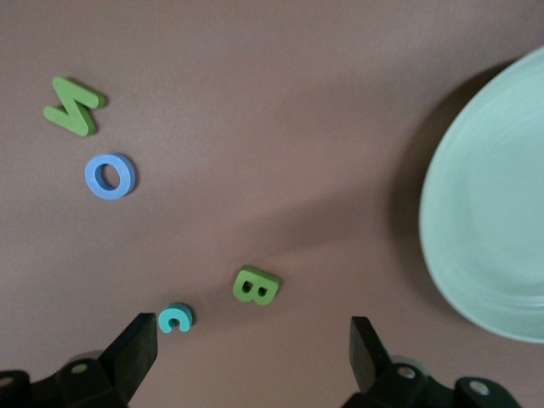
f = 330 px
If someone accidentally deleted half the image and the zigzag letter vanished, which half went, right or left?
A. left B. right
A. left
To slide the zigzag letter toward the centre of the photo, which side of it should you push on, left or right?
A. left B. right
A. left
